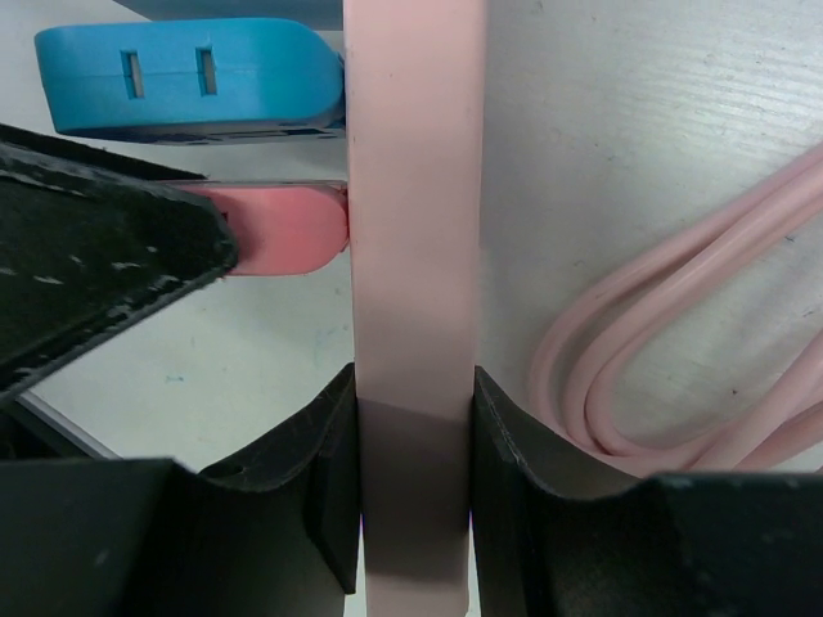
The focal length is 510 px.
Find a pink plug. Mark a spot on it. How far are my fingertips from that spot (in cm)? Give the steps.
Where the fingertips would meet: at (417, 377), depth ~ 14.9 cm
Pink plug: at (289, 228), depth ~ 9.5 cm
Forward = object depth - fingertip depth = 9.5 - 14.9 = -5.4 cm
Right of the fingertips ~ -2.3 cm
Down from the fingertips ~ -3.4 cm
Straight-line distance = sqrt(forward**2 + right**2 + down**2) = sqrt((-5.4)**2 + (-2.3)**2 + (-3.4)**2) = 6.8 cm
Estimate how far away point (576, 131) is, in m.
0.157
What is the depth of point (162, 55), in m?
0.086
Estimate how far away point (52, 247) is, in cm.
7.2
